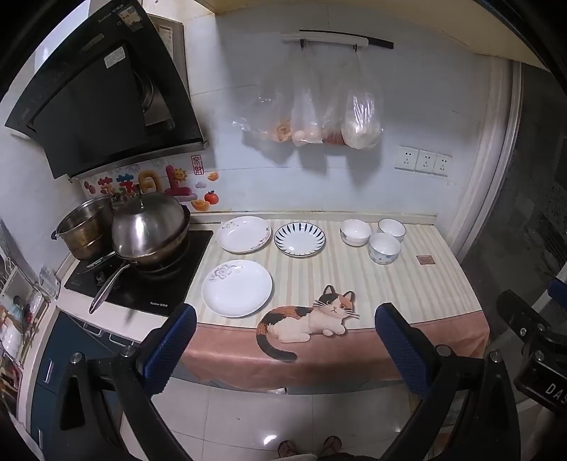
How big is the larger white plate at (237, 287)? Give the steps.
True span ~ 21.2 cm
Opposite edges: (204, 301), (270, 275)
Apparent span = sqrt((270 - 204)**2 + (301 - 275)**2) = 71 px
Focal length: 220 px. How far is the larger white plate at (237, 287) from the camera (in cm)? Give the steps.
Depth = focal length * true span / apparent span = 220 * 21.2 / 71 = 65.7 cm
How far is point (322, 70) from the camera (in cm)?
48.3
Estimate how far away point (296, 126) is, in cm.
54.8
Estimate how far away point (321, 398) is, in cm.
93.5
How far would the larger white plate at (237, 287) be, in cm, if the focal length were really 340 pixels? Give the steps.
Depth = focal length * true span / apparent span = 340 * 21.2 / 71 = 101.5 cm
